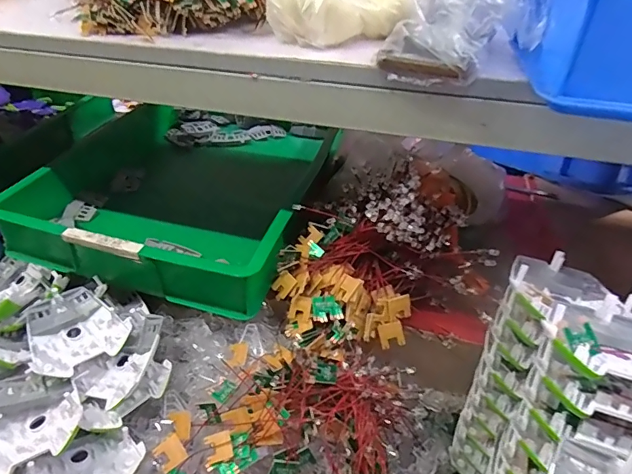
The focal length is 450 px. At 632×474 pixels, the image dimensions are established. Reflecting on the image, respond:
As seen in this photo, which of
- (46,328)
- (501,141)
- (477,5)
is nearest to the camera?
(477,5)

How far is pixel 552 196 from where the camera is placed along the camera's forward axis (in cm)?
78.9

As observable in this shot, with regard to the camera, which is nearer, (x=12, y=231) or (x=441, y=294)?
(x=441, y=294)

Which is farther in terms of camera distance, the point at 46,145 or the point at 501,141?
the point at 46,145

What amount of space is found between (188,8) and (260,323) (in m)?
0.342

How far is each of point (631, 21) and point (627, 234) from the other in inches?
20.09

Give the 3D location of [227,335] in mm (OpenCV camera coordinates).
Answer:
(-107, 118, 528)

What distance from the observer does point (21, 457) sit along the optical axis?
367 millimetres

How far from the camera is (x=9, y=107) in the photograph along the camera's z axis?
94.0 centimetres

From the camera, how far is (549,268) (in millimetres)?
468

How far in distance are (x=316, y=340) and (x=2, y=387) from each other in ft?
1.085

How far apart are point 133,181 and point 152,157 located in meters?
0.074

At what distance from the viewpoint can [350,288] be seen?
0.475 m

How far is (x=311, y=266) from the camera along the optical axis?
0.507 m

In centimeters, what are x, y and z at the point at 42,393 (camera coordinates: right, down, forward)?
(-27.7, 15.9, 42.4)

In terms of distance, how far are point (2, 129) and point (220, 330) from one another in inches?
24.01

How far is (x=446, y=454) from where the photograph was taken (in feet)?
1.601

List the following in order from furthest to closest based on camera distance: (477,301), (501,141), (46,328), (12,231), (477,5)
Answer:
(12,231) → (477,301) → (46,328) → (501,141) → (477,5)

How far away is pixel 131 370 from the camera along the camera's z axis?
0.453 m

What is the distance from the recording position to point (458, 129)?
0.411 metres

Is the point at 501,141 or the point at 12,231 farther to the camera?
the point at 12,231

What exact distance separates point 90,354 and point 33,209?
0.277 m

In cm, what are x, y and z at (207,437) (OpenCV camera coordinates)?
(-10.3, 19.0, 41.6)
